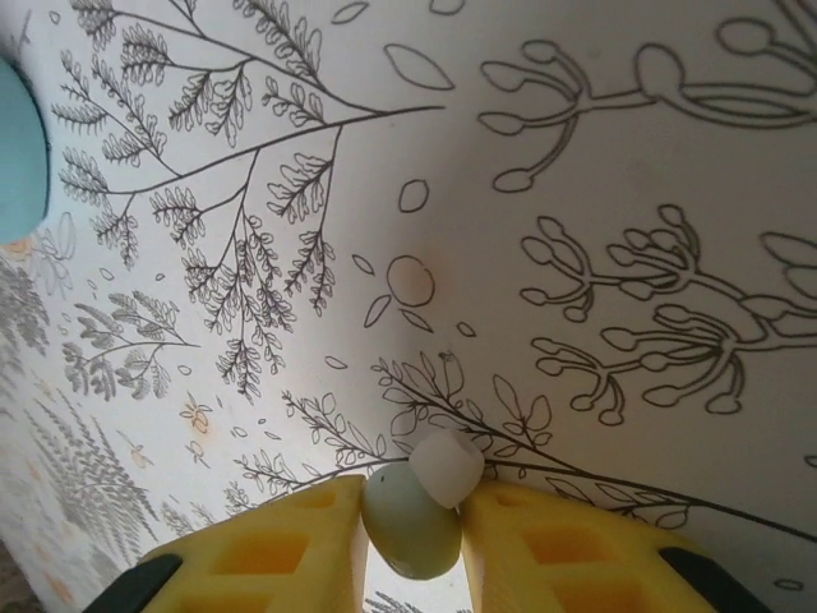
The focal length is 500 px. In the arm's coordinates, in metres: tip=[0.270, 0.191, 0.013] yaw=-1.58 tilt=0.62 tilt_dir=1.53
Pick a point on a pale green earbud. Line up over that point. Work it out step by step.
Pale green earbud: at (409, 524)
Spot straight below the gripper: (418, 496)
Offset right in the image ≈ 0.004 m
Offset up in the image ≈ 0.003 m
Image right, in the arm's axes = (cos(yaw), sin(yaw)) = (cos(-1.58), sin(-1.58)) = (-0.009, -1.000)
Image up, in the arm's axes = (-sin(yaw), cos(yaw)) = (1.000, -0.009)
Move = offset right × image right + offset up × image up = 0.004 × (-0.009, -1.000) + 0.003 × (1.000, -0.009) = (0.003, -0.004) m
Goal = tip + move = (0.270, 0.191) + (0.003, -0.004) = (0.273, 0.187) m
Length of the move = √(0.003² + (-0.004)²) = 0.005 m
Already lined up (within 0.02 m)? 0.005 < 0.02, so yes
